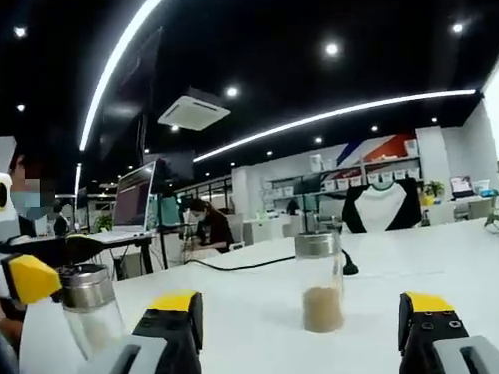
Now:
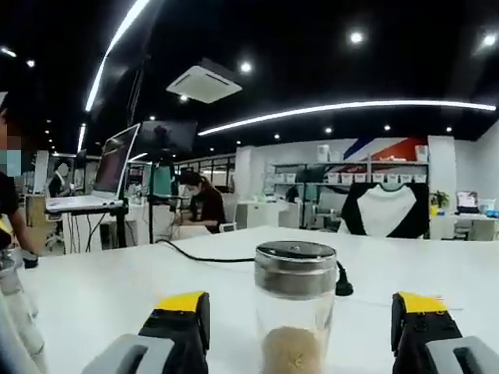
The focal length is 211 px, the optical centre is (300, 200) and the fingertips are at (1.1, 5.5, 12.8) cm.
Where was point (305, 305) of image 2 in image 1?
[325, 261]
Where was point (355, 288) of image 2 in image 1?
[360, 269]
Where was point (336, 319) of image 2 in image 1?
[347, 288]
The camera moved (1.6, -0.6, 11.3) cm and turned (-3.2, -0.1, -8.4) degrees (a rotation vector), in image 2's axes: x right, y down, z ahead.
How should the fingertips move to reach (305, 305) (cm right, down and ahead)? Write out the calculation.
Same point in image 1: (325, 261)
Lens distortion: too large to triangulate
Depth ≈ 11.2 cm
Right of the camera ≈ 0.3 cm
Down from the camera ≈ 6.1 cm
From the fingertips = (right, down, depth) - fingertips = (0.3, 6.1, 11.2) - (1.1, 5.5, 12.8) = (-0.8, 0.6, -1.6) cm
Is that point where the fingertips would close? yes
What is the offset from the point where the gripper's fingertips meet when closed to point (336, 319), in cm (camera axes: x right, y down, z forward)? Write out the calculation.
Same point in image 1: (347, 288)
Lens distortion: too large to triangulate
Depth ≈ 24.1 cm
Right of the camera ≈ 4.6 cm
Down from the camera ≈ 15.6 cm
From the fingertips = (right, down, depth) - fingertips = (4.6, 15.6, 24.1) - (1.1, 5.5, 12.8) = (3.5, 10.1, 11.3) cm
Is that point where the fingertips would close? no
